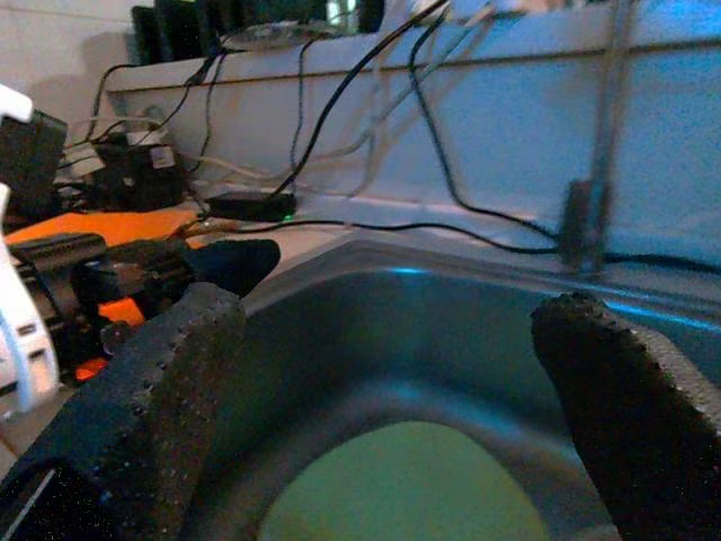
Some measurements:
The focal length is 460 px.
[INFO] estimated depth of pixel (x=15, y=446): 25.1 centimeters
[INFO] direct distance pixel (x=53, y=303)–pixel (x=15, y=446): 14.1 centimeters
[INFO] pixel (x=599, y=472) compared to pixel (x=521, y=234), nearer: pixel (x=599, y=472)
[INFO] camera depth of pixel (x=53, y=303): 16.9 centimeters
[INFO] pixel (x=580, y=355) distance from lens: 8.6 centimeters
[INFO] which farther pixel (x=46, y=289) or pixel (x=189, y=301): pixel (x=46, y=289)
